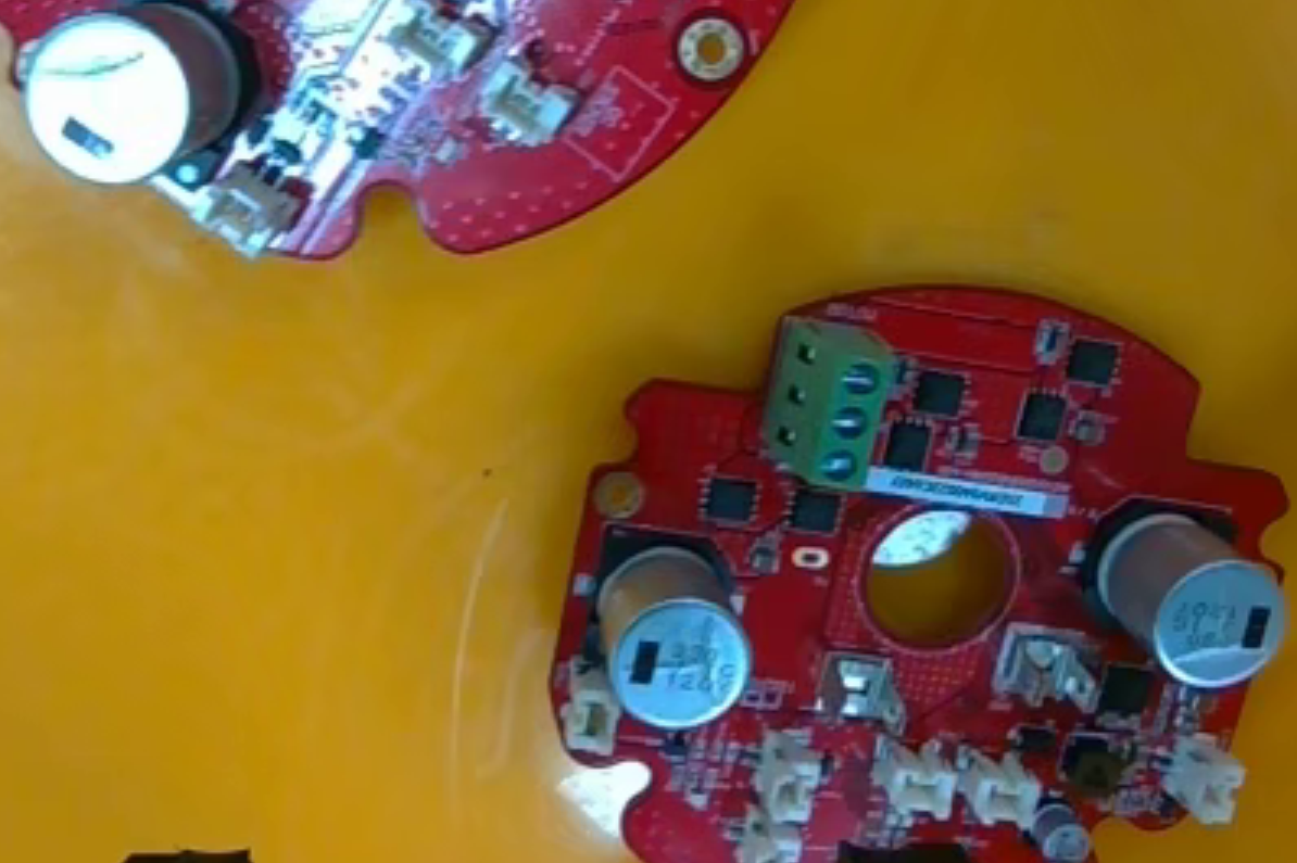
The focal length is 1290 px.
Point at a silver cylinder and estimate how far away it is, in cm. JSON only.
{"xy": [1191, 600], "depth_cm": 14.5}
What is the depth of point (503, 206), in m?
0.132
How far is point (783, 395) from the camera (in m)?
0.150
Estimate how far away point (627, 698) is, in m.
0.143
